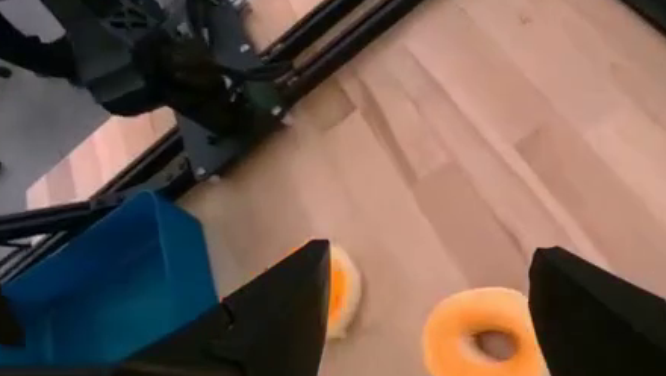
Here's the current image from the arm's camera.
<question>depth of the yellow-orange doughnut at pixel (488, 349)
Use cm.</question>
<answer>Close to 34.6 cm.</answer>
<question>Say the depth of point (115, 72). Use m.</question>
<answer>Roughly 0.429 m from the viewpoint.</answer>
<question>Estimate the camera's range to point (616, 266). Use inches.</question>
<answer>It's about 13.1 in away.</answer>
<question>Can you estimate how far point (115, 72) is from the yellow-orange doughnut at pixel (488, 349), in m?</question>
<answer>Looks like 0.371 m.</answer>
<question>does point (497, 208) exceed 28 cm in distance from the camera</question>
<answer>Yes.</answer>
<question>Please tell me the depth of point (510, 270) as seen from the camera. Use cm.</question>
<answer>Approximately 37.1 cm.</answer>
